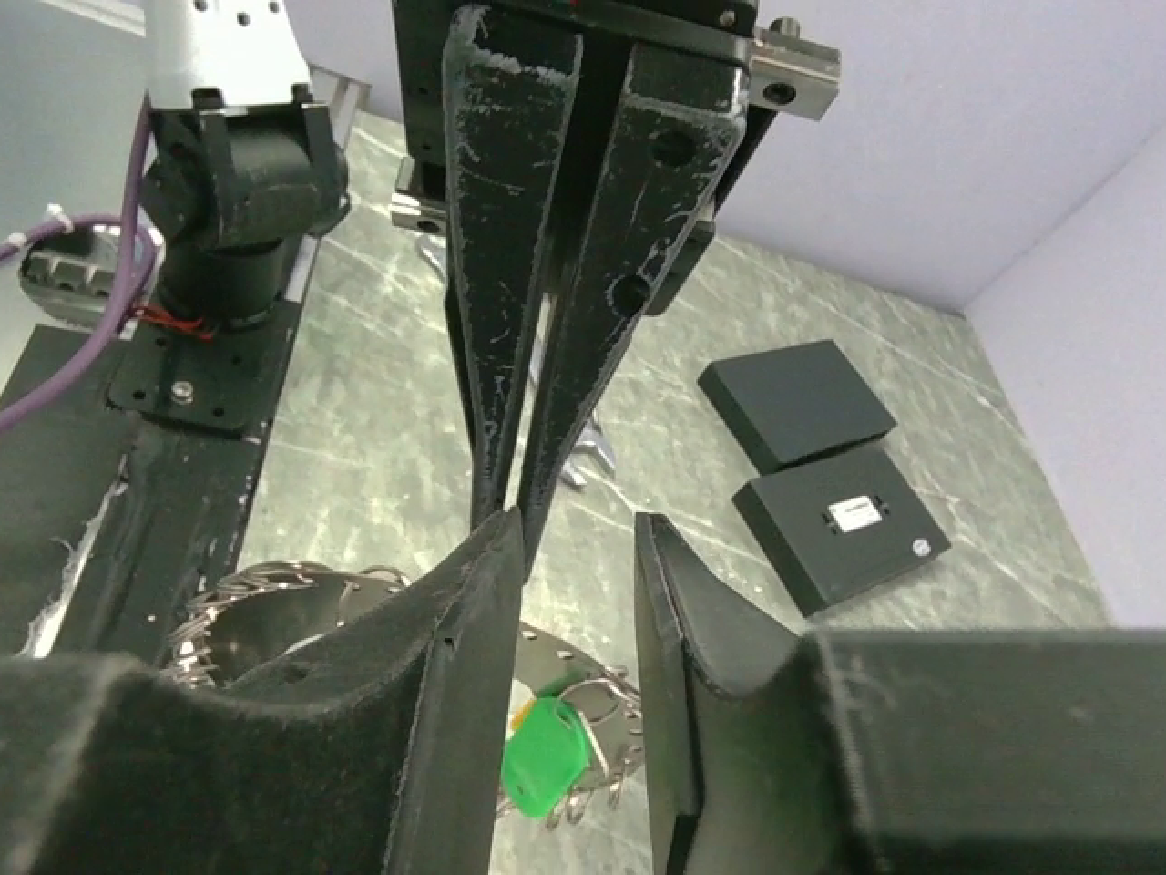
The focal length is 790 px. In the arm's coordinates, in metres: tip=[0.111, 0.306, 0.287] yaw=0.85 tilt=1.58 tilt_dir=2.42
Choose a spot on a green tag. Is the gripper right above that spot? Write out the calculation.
Green tag: at (545, 764)
Going straight down, the gripper lands at: (337, 857)
Gap right in the image: about 0.030 m
Gap up in the image: about -0.010 m (measured in the arm's xy plane; from this camera angle, the point appears above the landing spot)
Image right, in the arm's axes = (cos(yaw), sin(yaw)) = (cos(0.85), sin(0.85)) = (0.660, 0.751)
Image up, in the arm's axes = (-sin(yaw), cos(yaw)) = (-0.751, 0.660)
Move = gap right * image right + gap up * image up = 0.030 * (0.660, 0.751) + (-0.010) * (-0.751, 0.660) = (0.027, 0.016) m
Target = tip + move = (0.111, 0.306) + (0.027, 0.016) = (0.138, 0.322) m
Distance to move = sqrt(0.027^2 + 0.016^2) = 0.031 m
Lined up (within 0.02 m)? 0.031 >= 0.02, so no
